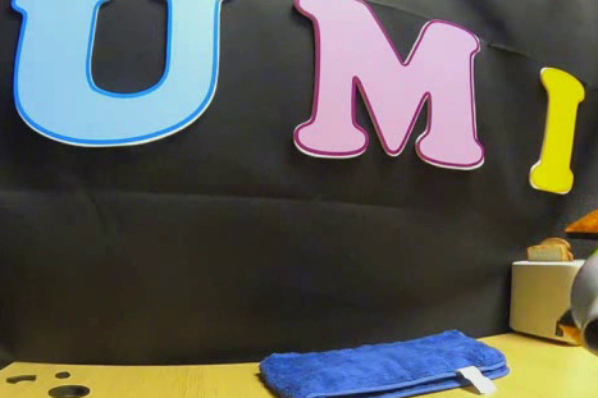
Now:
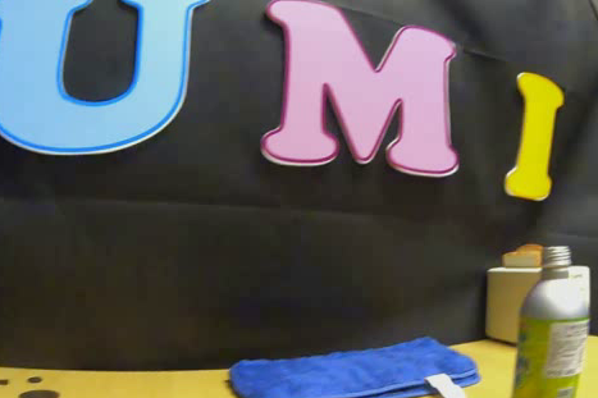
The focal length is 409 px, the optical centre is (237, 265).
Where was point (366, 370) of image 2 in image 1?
[398, 362]
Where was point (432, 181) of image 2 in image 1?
[459, 174]
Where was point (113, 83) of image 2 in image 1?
[143, 75]
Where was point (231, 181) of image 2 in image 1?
[262, 173]
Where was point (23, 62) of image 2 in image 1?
[51, 53]
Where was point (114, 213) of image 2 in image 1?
[145, 205]
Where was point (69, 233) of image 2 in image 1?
[100, 226]
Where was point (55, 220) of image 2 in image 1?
[85, 213]
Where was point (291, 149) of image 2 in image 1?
[322, 141]
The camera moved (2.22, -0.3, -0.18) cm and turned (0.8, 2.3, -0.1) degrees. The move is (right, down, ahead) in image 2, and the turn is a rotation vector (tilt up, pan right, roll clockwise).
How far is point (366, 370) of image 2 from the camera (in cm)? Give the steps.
In image 1: (398, 362)
Lens distortion: too large to triangulate
Estimated depth ≈ 51.8 cm
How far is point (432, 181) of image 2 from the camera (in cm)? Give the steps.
In image 1: (459, 174)
Lens distortion: too large to triangulate
Estimated depth ≈ 63.2 cm
